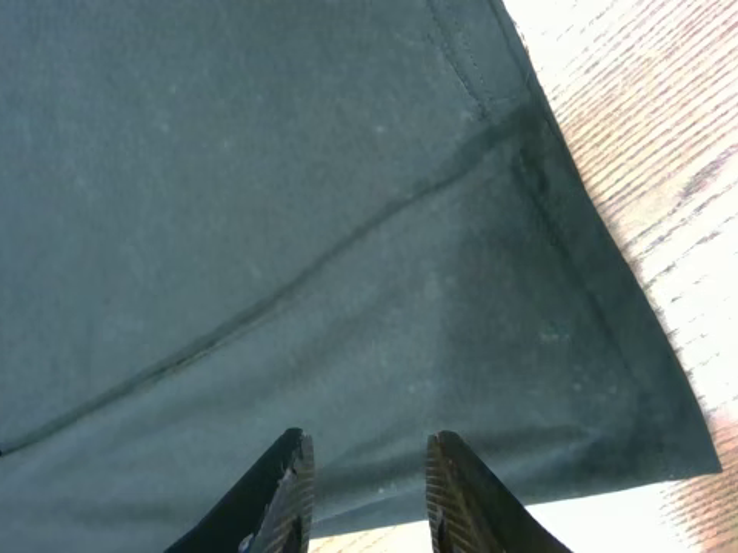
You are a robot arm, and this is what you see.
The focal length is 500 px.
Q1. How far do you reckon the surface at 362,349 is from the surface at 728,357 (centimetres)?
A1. 14.8 cm

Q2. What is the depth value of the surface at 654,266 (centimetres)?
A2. 18.8 cm

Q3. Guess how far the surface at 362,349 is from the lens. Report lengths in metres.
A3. 0.233 m

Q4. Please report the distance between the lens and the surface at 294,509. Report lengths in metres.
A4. 0.087 m

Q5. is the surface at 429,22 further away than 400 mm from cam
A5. no

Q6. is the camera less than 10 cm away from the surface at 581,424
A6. no

